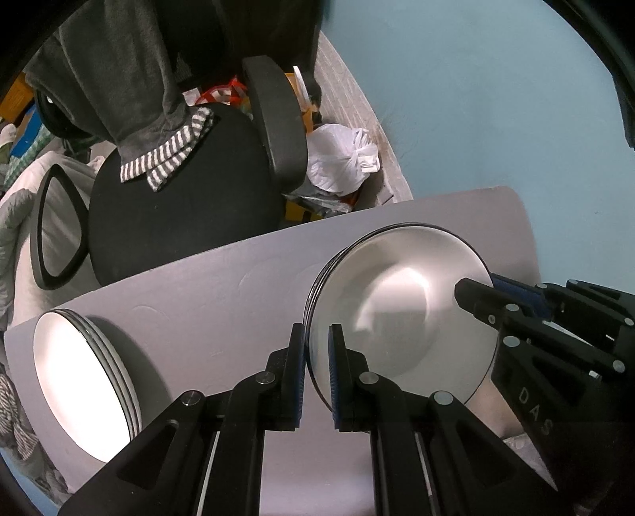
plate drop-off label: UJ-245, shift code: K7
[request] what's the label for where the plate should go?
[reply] The plate's drop-off label is UJ-245.
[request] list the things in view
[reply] metal plate, stacked dishes, grey table, black chair, dark grey garment, white bag, blue wall, black gripper and another black arm
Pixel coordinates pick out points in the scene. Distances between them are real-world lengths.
[request] What's the distance between point x=343, y=203 and point x=297, y=122?
[reply] Straight line: 419 millimeters.
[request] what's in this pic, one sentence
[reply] Black gripper jaws are at a round metal plate on a grey table, with a stack of white-looking dishes to the left and a black chair behind.
[request] How far does point x=354, y=162 sit from the top steel plate at x=397, y=310?
[reply] I'd say 500 millimeters.
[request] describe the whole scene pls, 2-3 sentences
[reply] A grey table holds a shiny round metal plate near the gripper and a stack of round dishes on the left. Behind it is a black armchair-style office chair with a dark grey garment with striped trim draped over it. A light blue wall is on the right, and there's assorted clutter behind the chair.
